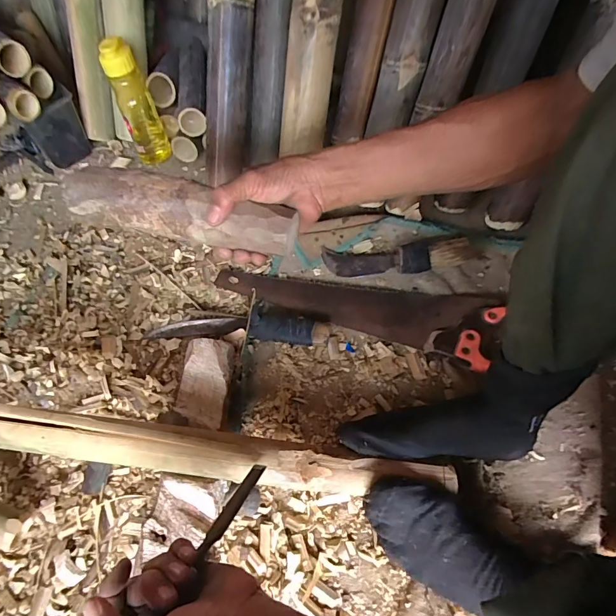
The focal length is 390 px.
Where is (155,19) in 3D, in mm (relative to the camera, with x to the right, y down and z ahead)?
(-329, -599, 863)

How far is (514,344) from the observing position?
0.37m

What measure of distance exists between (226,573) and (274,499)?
19.2 cm

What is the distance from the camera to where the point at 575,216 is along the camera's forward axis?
11.23 inches

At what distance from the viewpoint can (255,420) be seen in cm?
53.7

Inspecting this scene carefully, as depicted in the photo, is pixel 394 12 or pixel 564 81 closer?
pixel 564 81

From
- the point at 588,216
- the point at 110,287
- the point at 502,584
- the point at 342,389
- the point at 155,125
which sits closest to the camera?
the point at 588,216

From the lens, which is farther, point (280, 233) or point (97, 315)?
point (97, 315)

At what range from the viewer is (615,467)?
1.737 ft

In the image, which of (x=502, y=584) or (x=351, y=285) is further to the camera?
(x=351, y=285)

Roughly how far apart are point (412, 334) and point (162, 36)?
2.765 ft

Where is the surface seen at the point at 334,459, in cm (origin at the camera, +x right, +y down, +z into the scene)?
(2.9, 18.1, 44.4)

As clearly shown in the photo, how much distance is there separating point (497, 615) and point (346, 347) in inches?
16.14

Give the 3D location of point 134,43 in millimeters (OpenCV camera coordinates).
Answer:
(-335, -493, 763)

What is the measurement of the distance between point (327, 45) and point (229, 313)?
405 mm

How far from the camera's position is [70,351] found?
0.57 m

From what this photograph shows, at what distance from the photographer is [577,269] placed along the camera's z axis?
30.0 cm

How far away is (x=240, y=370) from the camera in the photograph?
558mm

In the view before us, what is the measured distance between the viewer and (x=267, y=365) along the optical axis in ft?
1.94

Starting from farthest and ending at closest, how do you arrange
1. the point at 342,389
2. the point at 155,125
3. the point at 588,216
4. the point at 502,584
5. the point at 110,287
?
the point at 155,125 > the point at 110,287 > the point at 342,389 > the point at 502,584 > the point at 588,216

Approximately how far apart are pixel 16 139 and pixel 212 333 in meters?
0.67

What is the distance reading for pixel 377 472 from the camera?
1.471 feet

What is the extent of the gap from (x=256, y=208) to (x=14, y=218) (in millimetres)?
640
